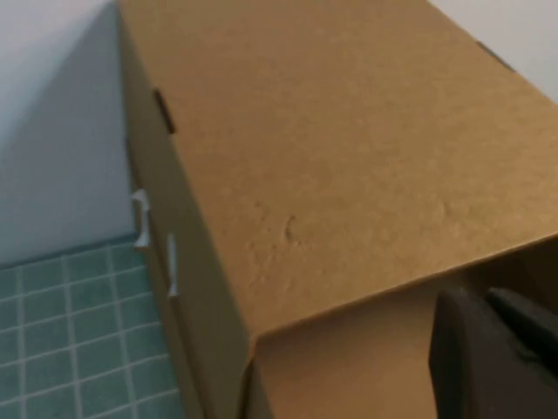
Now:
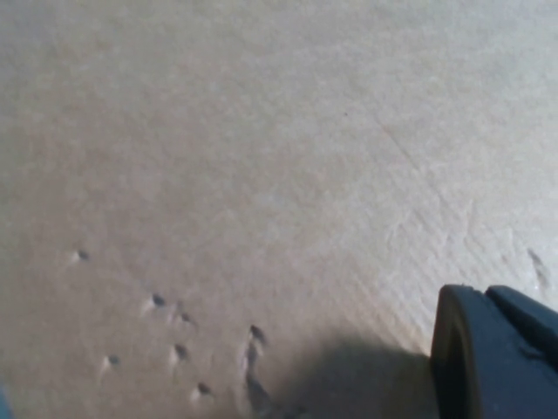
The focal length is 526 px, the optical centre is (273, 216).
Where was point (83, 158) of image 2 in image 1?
[241, 171]
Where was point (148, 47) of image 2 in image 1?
[269, 134]
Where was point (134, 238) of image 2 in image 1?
[257, 195]
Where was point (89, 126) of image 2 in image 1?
[244, 161]
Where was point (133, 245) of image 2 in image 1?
[257, 196]
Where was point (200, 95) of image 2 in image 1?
[288, 150]
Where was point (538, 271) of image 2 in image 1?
[448, 216]
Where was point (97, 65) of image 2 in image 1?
[248, 141]
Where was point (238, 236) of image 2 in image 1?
[297, 196]
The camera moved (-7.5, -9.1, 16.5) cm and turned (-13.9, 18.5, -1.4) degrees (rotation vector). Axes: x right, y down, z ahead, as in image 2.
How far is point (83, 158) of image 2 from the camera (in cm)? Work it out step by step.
Match in image 1: (241, 171)
Lens distortion: small
Corrected for the turn = (241, 171) rotated by (13.9, -18.5, 1.4) degrees = (56, 24)
Parallax in y = 24 − 158 = -134 px
Pixels from centre = 24 − 216 = -192 px
Depth = (focal length × move down − pixels from centre × move ahead) / parallax = (526 × (-9.1) − (-192) × 16.5) / (-134) = (-4786.6 − (-3168)) / (-134) = -1618.6 / (-134) = 12.1 cm
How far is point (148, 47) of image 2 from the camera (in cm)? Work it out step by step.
Match in image 1: (269, 134)
Lens distortion: small
Corrected for the turn = (269, 134) rotated by (13.9, -18.5, 1.4) degrees = (89, -18)
Parallax in y = -18 − 47 = -65 px
Pixels from centre = -18 − 216 = -234 px
Depth = (focal length × move down − pixels from centre × move ahead) / parallax = (526 × (-9.1) − (-234) × 16.5) / (-65) = (-4786.6 − (-3861)) / (-65) = -925.6 / (-65) = 14.2 cm
